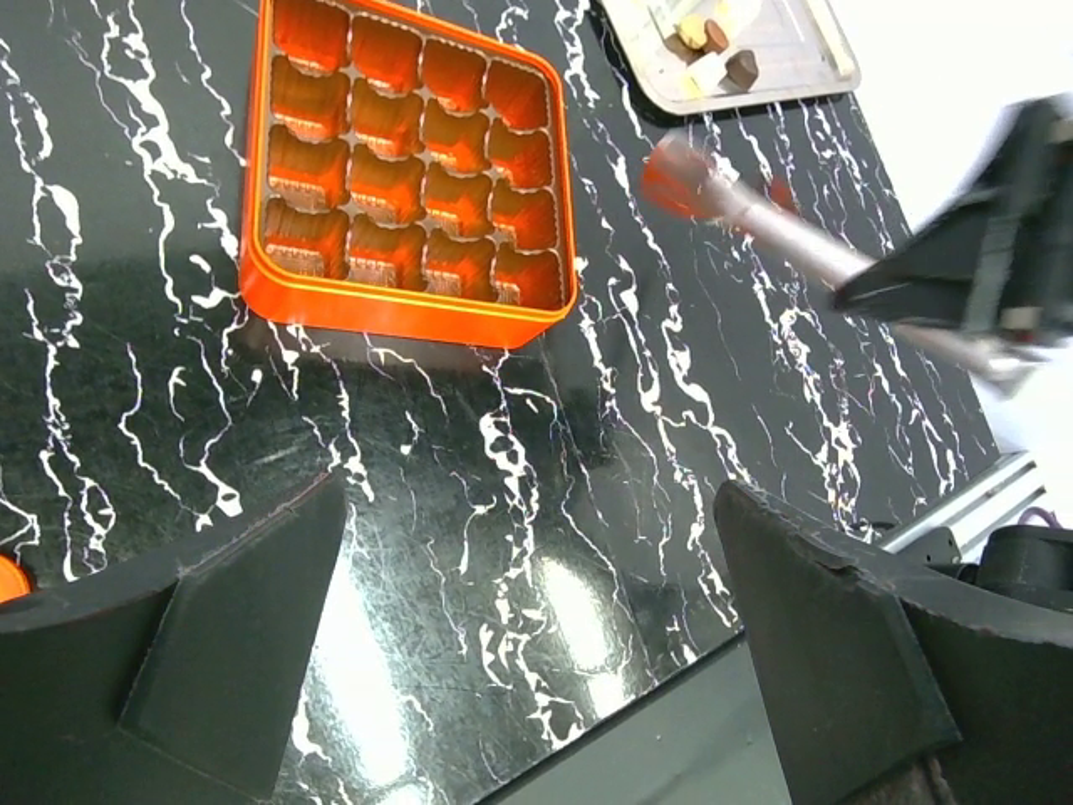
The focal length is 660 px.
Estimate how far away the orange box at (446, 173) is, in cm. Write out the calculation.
True span ≈ 18.7 cm
Edge pixels: (249, 160), (568, 182)
Span in pixels = √((568 − 249)² + (182 − 160)²) = 320 px
Distance = focal length × true span ÷ span in pixels = 660 × 18.7 ÷ 320 = 38.6 cm
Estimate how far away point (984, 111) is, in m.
0.674
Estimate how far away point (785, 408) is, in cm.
54.7
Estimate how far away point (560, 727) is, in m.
0.387
